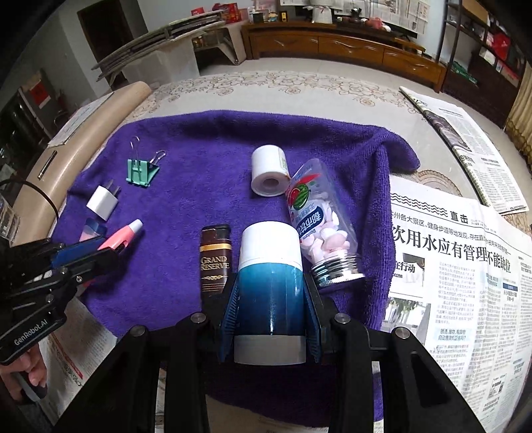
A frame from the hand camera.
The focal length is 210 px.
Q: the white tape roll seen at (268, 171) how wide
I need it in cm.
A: Approx. 2.7 cm
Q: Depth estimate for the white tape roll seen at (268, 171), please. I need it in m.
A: Approx. 0.141 m
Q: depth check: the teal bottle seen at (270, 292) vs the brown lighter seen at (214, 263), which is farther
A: The brown lighter
